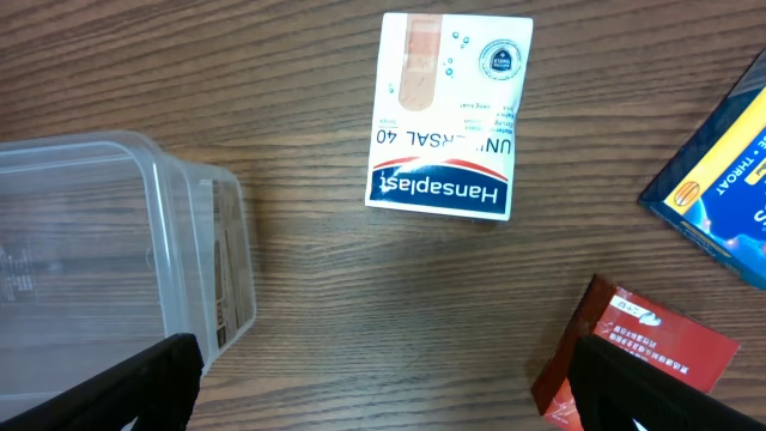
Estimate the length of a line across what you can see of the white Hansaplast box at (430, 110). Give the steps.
Physical size ≈ 7.5 cm
Endpoints: (373, 104), (515, 119)
Apparent size = √((515 − 373)² + (119 − 104)²) = 143 px
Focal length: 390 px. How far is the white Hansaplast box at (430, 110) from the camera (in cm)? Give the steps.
Distance = focal length × physical size ÷ apparent size = 390 × 7.5 ÷ 143 = 20.5 cm
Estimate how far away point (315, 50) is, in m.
0.251
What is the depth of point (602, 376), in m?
0.080
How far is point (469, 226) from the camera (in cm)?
24.7
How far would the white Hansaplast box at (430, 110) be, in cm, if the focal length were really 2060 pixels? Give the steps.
Distance = focal length × physical size ÷ apparent size = 2060 × 7.5 ÷ 143 = 108.0 cm
